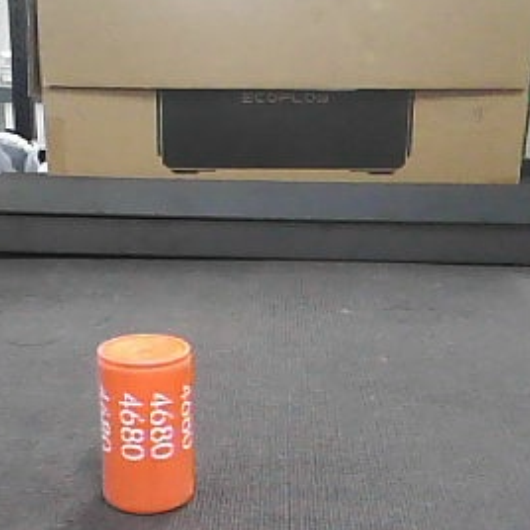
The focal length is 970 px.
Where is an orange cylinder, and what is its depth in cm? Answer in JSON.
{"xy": [145, 366], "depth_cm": 44.5}
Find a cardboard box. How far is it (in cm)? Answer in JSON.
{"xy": [311, 60], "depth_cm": 91.2}
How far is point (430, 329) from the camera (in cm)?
73.5
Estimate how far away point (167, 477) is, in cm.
45.8
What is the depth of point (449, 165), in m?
0.93
